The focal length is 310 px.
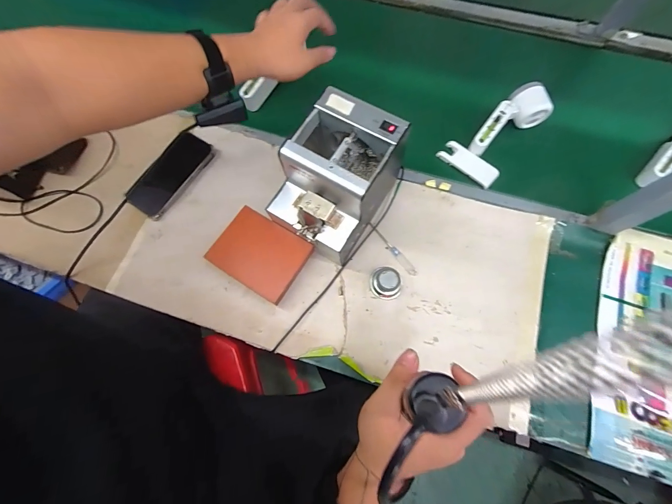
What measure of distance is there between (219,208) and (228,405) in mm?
331

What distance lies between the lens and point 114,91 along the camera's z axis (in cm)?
33.6

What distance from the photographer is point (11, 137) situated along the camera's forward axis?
278mm

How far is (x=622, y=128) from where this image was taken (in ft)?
2.130

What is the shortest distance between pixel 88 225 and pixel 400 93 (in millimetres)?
635

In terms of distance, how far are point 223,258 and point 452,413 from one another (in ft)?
1.234

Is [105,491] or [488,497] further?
[488,497]

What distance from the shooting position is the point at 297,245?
46.1 cm

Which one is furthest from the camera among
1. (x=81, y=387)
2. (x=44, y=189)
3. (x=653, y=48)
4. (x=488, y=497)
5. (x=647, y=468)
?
(x=488, y=497)

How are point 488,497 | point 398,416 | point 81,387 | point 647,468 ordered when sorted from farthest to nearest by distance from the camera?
point 488,497 > point 81,387 > point 647,468 > point 398,416

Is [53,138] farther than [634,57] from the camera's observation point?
No

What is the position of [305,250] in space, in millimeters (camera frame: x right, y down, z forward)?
(-45, -2, 460)

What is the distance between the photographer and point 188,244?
20.74 inches

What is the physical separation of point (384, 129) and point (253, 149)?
0.907ft

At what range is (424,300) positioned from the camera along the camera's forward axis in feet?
1.559

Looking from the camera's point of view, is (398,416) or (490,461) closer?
(398,416)

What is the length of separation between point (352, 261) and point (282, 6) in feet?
1.280

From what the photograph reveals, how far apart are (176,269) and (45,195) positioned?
0.987 feet

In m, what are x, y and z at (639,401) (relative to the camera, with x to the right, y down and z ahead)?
(0.414, 0.204, 0.427)

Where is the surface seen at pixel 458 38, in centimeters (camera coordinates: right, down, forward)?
(23.0, -40.0, 58.7)

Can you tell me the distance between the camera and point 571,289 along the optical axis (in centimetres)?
48.4

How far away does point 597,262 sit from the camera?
0.489 metres

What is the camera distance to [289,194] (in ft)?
1.456
